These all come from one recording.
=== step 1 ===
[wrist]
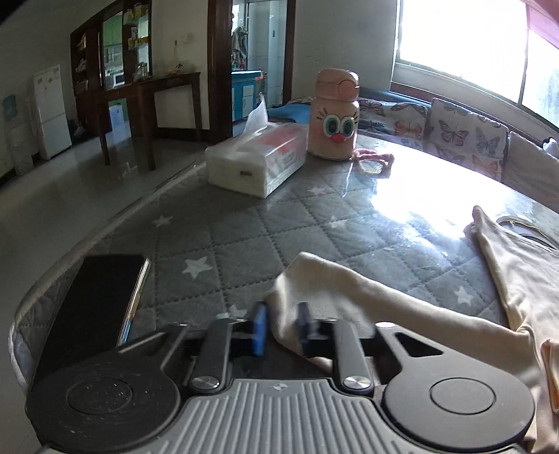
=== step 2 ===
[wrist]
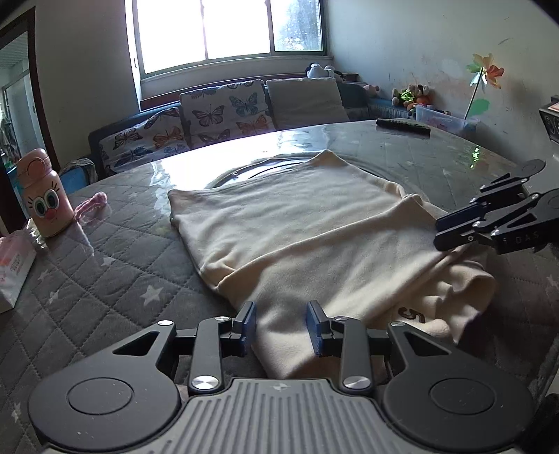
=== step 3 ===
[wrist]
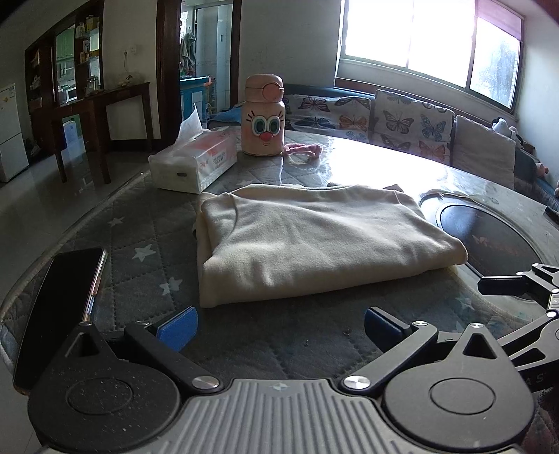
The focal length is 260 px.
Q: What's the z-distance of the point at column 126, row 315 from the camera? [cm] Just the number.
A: 17.9
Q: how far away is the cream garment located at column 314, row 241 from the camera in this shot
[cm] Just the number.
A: 23.0
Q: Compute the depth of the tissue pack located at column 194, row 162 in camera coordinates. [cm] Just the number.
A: 30.2
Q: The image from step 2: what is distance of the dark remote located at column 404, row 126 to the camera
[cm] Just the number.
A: 62.7
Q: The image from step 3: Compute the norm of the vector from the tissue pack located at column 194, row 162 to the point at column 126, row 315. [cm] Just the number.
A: 20.3
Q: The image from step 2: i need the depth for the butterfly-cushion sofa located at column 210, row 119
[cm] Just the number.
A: 156.7
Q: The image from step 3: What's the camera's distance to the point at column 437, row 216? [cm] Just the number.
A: 34.1
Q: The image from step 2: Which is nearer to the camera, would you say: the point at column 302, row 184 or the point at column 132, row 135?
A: point at column 302, row 184
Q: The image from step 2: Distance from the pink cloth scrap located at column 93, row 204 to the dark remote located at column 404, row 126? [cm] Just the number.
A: 77.5
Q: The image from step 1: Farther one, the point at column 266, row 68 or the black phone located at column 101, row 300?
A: point at column 266, row 68
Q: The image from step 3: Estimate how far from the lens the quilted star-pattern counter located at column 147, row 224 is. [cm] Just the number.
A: 27.6
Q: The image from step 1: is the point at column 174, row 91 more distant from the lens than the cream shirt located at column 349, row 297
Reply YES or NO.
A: YES
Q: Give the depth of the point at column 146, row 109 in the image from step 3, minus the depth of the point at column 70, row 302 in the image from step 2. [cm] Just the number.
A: 185.7
